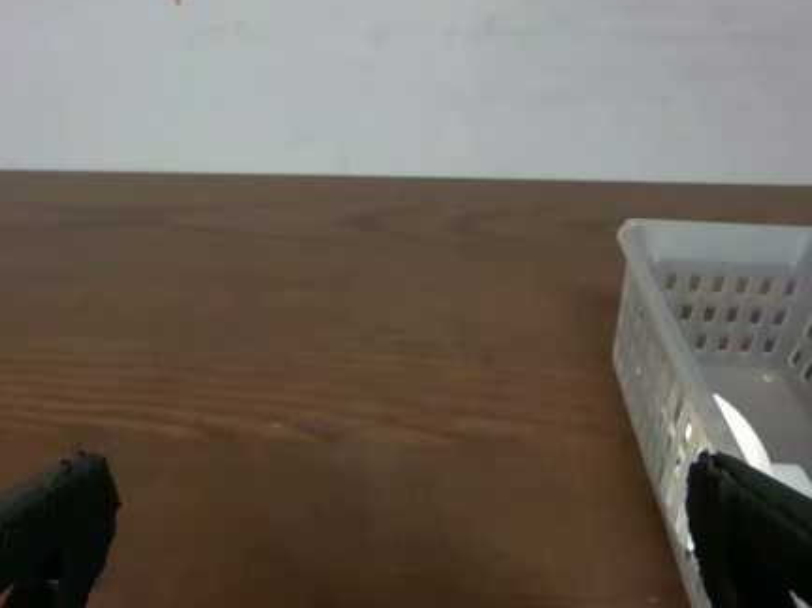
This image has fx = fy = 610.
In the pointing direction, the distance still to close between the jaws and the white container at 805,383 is 0.22 meters.
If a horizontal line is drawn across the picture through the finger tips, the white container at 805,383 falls above it.
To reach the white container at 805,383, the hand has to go right.
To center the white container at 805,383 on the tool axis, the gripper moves 0.24 meters to the right and 0.14 meters down.
